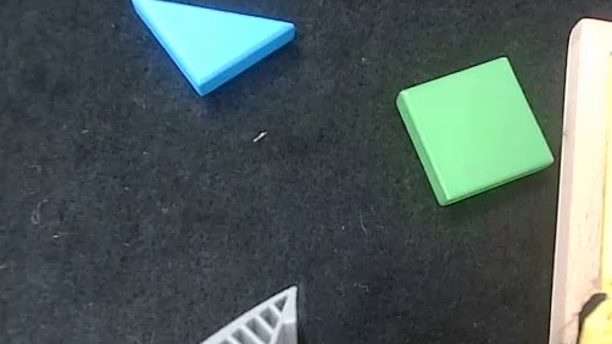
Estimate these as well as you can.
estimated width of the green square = 4 centimeters
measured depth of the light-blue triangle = 16 centimeters
